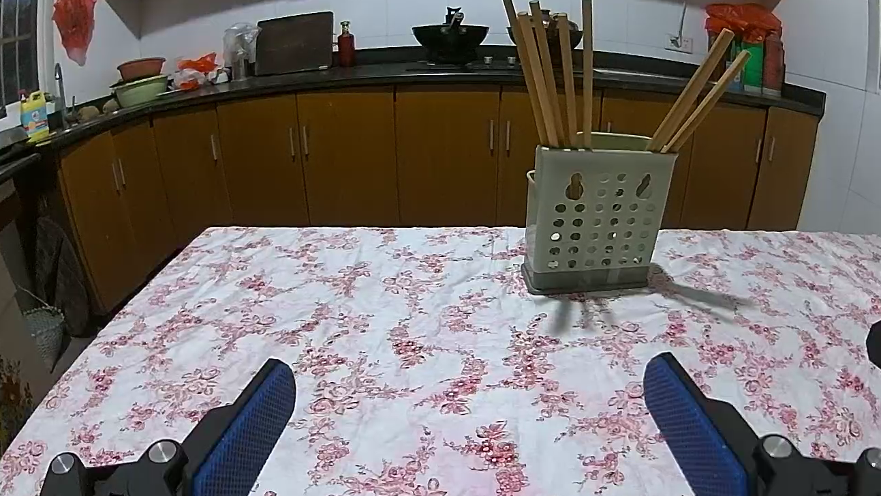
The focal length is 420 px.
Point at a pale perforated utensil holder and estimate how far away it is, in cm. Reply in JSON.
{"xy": [594, 204], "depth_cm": 36.4}
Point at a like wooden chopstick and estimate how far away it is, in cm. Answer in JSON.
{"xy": [677, 139], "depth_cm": 34.0}
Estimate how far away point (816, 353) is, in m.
0.290
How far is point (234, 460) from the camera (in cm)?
7.4
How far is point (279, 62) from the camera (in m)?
1.811
